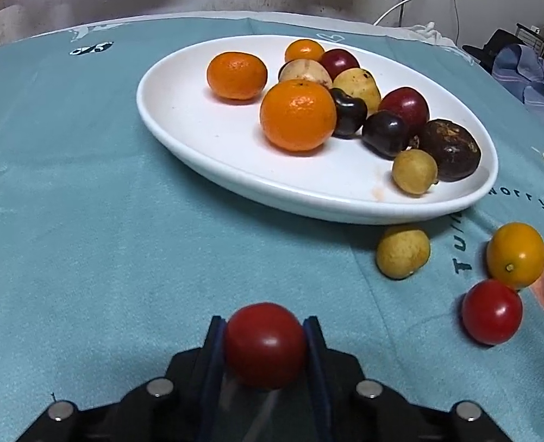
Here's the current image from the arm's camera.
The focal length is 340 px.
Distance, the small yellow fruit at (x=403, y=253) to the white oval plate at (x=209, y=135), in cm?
roughly 13.5 centimetres
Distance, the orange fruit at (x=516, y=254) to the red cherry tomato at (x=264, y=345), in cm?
roughly 13.8 centimetres
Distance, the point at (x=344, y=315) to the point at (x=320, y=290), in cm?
roughly 1.5 centimetres
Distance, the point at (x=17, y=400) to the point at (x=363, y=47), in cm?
roughly 49.4 centimetres
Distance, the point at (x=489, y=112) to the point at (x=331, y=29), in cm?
roughly 27.4 centimetres
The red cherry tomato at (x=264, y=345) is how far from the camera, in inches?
roughly 3.9 inches
